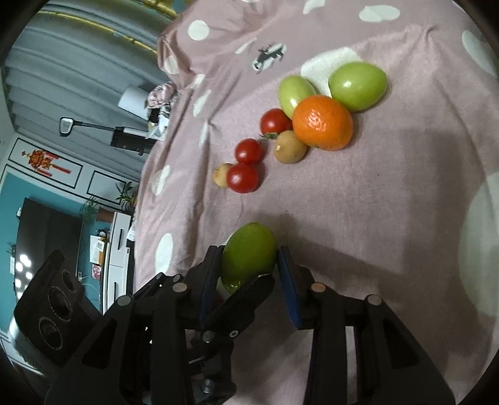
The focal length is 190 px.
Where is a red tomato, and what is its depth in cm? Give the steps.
Pixel: (243, 180)
Edges: (226, 177), (258, 180)
Size in pixels = sqrt((258 - 226)**2 + (180 - 177)**2) = 32 px
Actual size ~ 2.9 cm
Distance = focal length * actual size / size in pixels = 190 * 2.9 / 32 = 17.2 cm
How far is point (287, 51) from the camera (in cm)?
20.8
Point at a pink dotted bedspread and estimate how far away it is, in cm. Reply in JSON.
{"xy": [392, 215], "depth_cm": 8.7}
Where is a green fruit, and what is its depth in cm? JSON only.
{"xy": [357, 85], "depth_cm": 9.5}
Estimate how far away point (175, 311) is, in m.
0.060
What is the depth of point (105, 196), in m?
1.783
